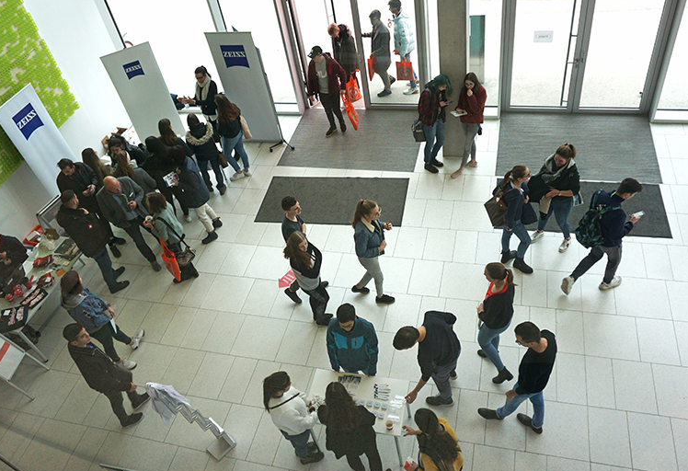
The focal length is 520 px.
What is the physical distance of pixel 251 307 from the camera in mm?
6165

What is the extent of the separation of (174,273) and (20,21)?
4.42m

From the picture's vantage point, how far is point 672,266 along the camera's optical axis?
18.9 ft

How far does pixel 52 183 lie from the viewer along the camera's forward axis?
745 cm

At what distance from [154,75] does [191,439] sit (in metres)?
5.79

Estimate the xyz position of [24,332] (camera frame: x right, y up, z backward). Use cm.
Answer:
(-362, -110, -584)

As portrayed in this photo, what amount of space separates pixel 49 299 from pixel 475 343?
5231 millimetres

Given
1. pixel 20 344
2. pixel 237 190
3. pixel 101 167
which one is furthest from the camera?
pixel 237 190

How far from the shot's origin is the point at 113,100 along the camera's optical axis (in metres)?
9.23

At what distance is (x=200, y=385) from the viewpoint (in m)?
5.42

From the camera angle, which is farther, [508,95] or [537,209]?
[508,95]

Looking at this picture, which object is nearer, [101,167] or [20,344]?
[20,344]

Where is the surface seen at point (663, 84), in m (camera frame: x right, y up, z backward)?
(4.68, 2.21, -7.61)

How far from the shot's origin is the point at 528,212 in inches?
218

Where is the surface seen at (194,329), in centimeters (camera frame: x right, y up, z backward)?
(-175, -110, -604)

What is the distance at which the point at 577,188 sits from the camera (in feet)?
18.2

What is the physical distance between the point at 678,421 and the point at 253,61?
7.05 metres

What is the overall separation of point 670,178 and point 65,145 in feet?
27.9

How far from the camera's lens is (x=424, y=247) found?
6512 mm

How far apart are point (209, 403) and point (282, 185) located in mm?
3774

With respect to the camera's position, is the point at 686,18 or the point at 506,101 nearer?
the point at 686,18

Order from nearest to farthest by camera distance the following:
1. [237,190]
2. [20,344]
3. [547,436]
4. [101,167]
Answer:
[547,436]
[20,344]
[101,167]
[237,190]

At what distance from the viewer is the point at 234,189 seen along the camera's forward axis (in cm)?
811
